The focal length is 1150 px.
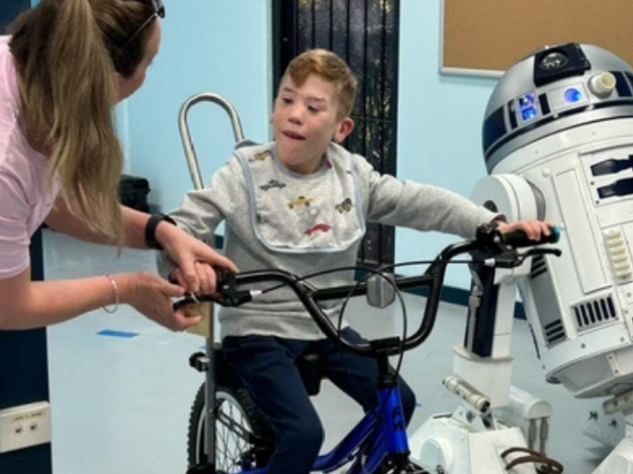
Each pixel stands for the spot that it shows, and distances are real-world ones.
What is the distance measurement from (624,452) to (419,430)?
2.04 feet

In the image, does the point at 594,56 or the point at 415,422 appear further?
the point at 415,422

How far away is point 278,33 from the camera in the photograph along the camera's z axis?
641 cm

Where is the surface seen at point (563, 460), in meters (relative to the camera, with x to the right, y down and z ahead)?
(0.79, 0.71, 3.65)

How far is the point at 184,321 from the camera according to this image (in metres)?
2.02

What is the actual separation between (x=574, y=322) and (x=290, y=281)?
1315 mm

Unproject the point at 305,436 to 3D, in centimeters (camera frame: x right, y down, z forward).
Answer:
(-2, 41, 238)

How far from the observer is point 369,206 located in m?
2.67

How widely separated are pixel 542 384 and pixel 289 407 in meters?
2.23

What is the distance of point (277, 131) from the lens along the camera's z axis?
257cm

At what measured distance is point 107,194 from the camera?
174cm

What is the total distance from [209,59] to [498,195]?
4.04m

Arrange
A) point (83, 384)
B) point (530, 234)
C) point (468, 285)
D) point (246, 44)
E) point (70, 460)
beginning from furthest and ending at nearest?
point (246, 44), point (468, 285), point (83, 384), point (70, 460), point (530, 234)

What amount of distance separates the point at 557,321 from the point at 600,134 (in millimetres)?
531

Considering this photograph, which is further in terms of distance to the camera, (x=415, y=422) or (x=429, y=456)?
(x=415, y=422)

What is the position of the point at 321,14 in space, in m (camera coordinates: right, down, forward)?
(0.02, -1.21, 6.25)

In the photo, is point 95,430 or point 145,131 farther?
point 145,131

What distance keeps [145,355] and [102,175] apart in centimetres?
309

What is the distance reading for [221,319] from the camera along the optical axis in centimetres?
257

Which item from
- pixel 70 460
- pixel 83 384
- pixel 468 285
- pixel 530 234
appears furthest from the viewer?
pixel 468 285

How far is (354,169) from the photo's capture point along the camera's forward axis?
2.69m

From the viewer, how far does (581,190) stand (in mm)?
3144

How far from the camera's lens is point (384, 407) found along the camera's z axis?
7.31 ft
